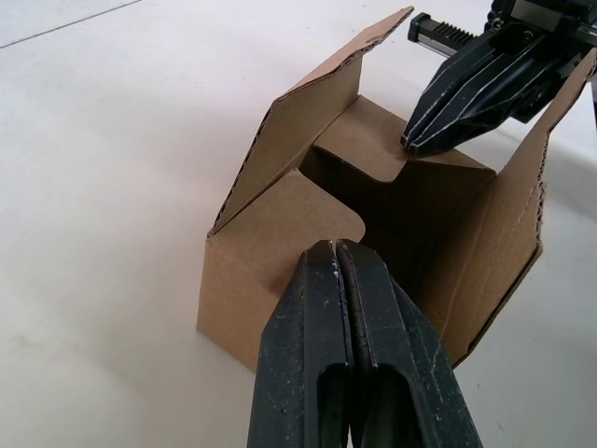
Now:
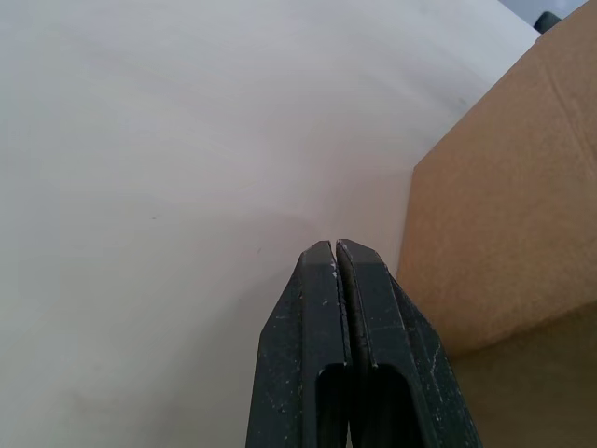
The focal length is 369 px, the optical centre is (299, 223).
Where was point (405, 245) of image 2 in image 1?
hidden
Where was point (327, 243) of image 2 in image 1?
on the gripper
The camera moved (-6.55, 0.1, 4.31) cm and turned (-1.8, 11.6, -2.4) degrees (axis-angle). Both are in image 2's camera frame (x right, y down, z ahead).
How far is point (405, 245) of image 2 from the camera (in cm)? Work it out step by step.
In image 1: hidden, so can't triangulate
Estimated depth ≈ 12.3 cm
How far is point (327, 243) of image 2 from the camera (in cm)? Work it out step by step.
In image 1: it moves with the camera, so can't triangulate
Estimated depth ≈ 8.6 cm
